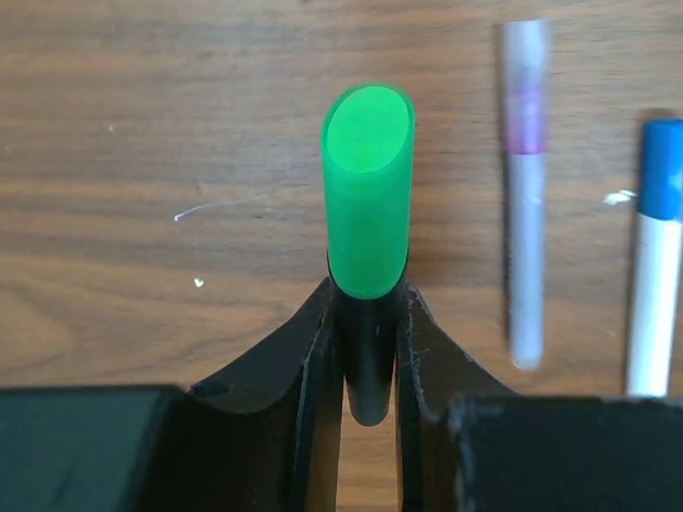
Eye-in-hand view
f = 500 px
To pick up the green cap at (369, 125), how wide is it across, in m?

It measures about 0.015 metres.

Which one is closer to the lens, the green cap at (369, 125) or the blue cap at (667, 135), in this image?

The green cap is closer to the camera.

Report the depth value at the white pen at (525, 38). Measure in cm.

Around 14.0 centimetres.

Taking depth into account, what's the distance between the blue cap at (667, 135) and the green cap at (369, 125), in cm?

Approximately 10.8 centimetres.

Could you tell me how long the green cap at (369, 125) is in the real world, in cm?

I'd say 4.1 centimetres.

